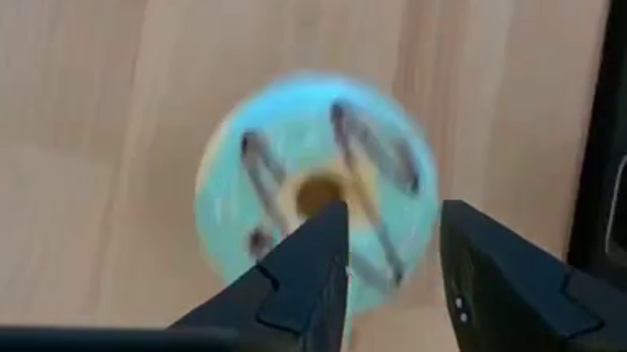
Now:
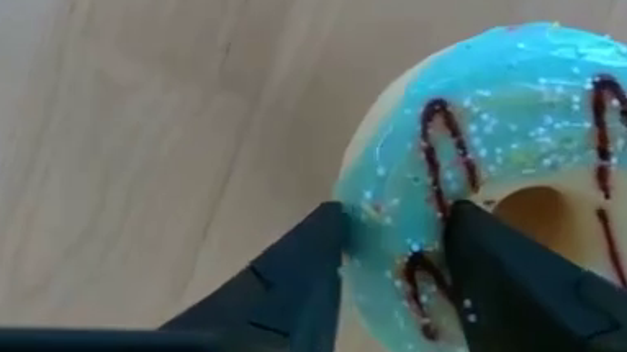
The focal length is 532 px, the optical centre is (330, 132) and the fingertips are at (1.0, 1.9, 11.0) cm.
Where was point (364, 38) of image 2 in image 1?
[185, 99]
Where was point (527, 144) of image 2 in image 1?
[303, 150]
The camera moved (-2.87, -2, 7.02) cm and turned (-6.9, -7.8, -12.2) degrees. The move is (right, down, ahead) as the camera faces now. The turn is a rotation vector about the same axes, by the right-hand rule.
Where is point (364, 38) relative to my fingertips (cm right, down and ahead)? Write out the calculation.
Same point in image 1: (185, 99)
Lens distortion: small
Without the rotation = (185, 99) rotated by (6.9, 7.8, 12.2) degrees = (275, 14)
Shift in x = 275 − 364 = -89 px
Pixels from centre = 275 − 330 = -55 px
Depth = (focal length × move right − pixels from centre × move ahead) ÷ shift = (532 × (-2.87) − (-55) × 7.02) ÷ (-89) = (-1526.84 − (-386.1)) ÷ (-89) = -1140.74 ÷ (-89) = 12.8 cm
Right of the camera = (x − centre x) × depth ÷ focal length = (364 − 330) × 12.8 ÷ 532 = 0.8 cm
Down from the camera = (y − centre y) × depth ÷ focal length = (38 − 132) × 12.8 ÷ 532 = -2.3 cm
From the fingertips = (right, down, depth) − fingertips = (0.8, -2.3, 12.8) − (1.0, 1.9, 11.0) = (-0.2, -4.2, 1.8) cm
Would closing now pinch that exact spot? no
